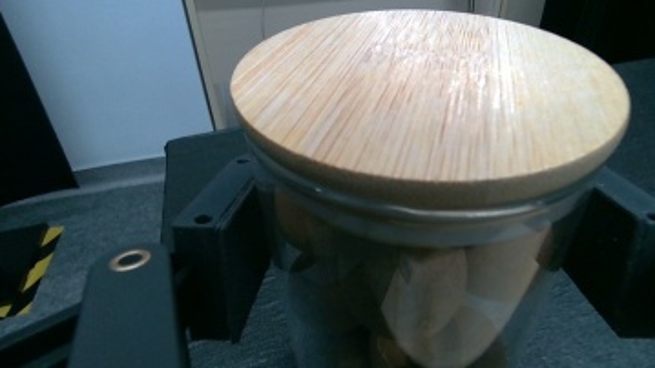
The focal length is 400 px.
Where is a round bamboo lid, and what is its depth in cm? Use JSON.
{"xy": [427, 108], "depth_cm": 6.3}
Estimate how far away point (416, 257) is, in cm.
5.7
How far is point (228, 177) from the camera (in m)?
0.08
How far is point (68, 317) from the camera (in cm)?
6.3
